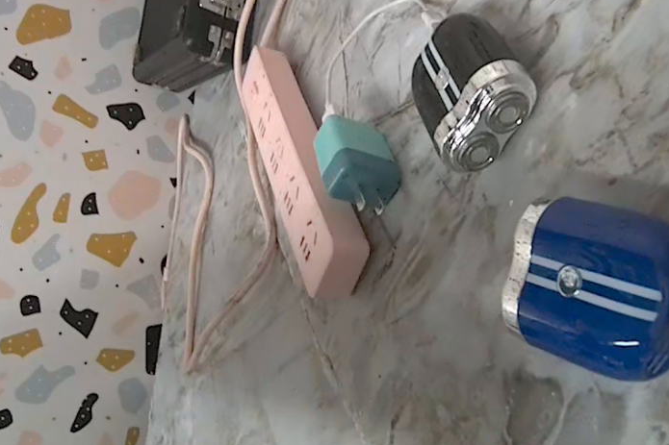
- To slide the teal adapter away from the striped blue electric shaver, which way should I push it, right or left, from the camera's view?
- left
- If the striped blue electric shaver were perfectly sharp in this shot, would any blur on the teal adapter come from it being behind the focus or in front of the focus?
- behind the focus
- Trading the positions of the teal adapter and the striped blue electric shaver, which of them, the striped blue electric shaver or the teal adapter, moves to the left?
- the striped blue electric shaver
- By the rule that equal-sized things look smaller with distance, which of two equal-sized objects at these positions would seem smallest, the teal adapter or the striped blue electric shaver?
- the teal adapter
